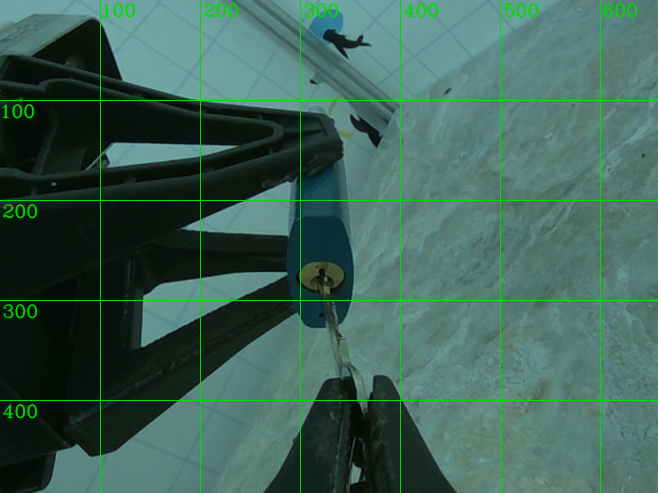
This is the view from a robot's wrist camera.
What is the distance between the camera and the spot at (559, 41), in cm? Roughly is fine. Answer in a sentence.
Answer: It's roughly 45 cm from the lens.
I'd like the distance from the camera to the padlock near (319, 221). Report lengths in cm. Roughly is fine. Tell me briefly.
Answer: Looks like 10 cm.
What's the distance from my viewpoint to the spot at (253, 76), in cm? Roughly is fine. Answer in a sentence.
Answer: I'd estimate 73 cm.
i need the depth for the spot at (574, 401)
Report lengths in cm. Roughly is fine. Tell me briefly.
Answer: Maybe 25 cm.
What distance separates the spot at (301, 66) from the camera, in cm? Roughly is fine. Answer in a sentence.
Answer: It's about 77 cm away.
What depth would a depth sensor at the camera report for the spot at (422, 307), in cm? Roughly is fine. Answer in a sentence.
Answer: I'd estimate 41 cm.
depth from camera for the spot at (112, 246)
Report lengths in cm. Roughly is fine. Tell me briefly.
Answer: Around 9 cm.
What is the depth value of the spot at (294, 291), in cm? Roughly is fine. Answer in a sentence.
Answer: The camera is 11 cm from the spot at (294, 291).
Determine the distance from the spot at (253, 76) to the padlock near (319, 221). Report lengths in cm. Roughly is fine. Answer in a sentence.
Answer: The distance is about 69 cm.
